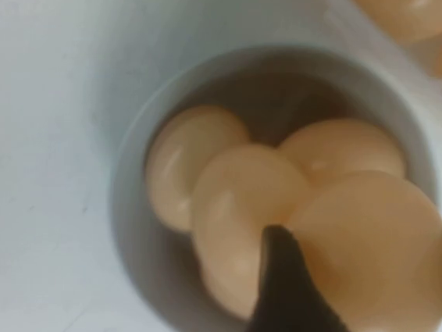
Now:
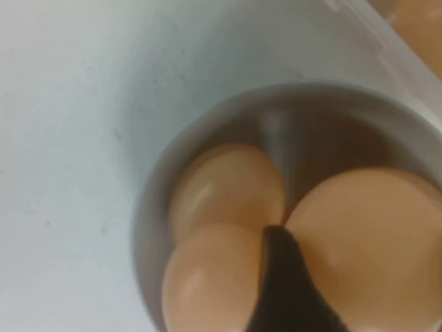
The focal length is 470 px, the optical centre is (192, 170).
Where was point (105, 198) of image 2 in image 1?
[87, 181]
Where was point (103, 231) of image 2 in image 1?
[88, 212]
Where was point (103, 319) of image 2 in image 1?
[96, 296]
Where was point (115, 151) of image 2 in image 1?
[93, 135]
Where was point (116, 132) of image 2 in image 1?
[92, 116]
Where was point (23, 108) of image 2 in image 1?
[0, 102]
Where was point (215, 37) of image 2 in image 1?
[178, 17]
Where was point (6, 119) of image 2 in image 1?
out of view
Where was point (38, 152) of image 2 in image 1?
[19, 142]
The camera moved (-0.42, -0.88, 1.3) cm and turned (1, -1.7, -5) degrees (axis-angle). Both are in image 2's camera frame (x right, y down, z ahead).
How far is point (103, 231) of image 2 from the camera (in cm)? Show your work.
In image 1: (88, 212)
Lens distortion: small
Corrected for the turn = (88, 212) rotated by (-1, 1.7, 5) degrees = (99, 211)
Disparity in y = 211 − 231 = -20 px
Pixels from centre = 211 − 170 = 41 px
Depth = (focal length × move down − pixels from centre × move ahead) ÷ disparity = (470 × (-0.88) − 41 × 1.3) ÷ (-20) = (-413.6 − 53.3) ÷ (-20) = -466.9 ÷ (-20) = 23.3 cm
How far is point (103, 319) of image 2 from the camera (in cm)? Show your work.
In image 1: (96, 296)
Lens distortion: small
Corrected for the turn = (96, 296) rotated by (-1, 1.7, 5) degrees = (99, 296)
Disparity in y = 296 − 319 = -23 px
Pixels from centre = 296 − 170 = 126 px
Depth = (focal length × move down − pixels from centre × move ahead) ÷ disparity = (470 × (-0.88) − 126 × 1.3) ÷ (-23) = (-413.6 − 163.8) ÷ (-23) = -577.4 ÷ (-23) = 25.1 cm
